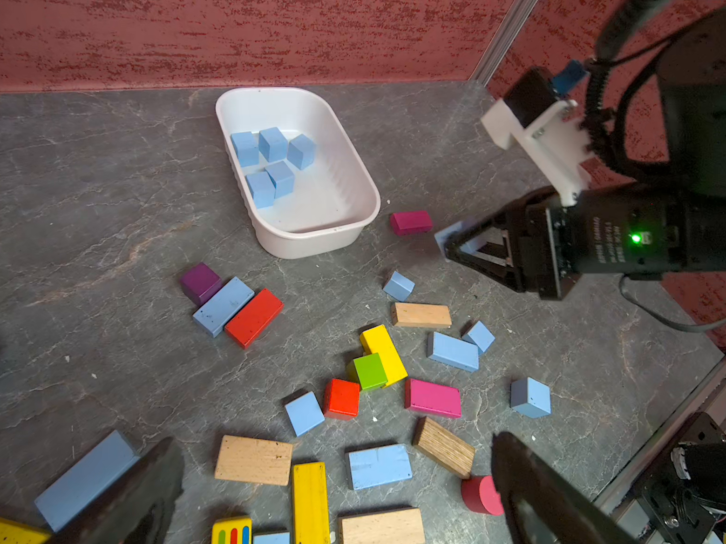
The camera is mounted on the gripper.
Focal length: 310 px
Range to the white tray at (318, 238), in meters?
Maybe 0.351 m.
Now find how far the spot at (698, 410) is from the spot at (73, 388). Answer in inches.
approx 30.8 in
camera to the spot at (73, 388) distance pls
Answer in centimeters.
Close to 25.6 cm.
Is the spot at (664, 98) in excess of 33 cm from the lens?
no
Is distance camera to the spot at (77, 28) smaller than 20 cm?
no
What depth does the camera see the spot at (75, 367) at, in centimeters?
About 26.4 cm.
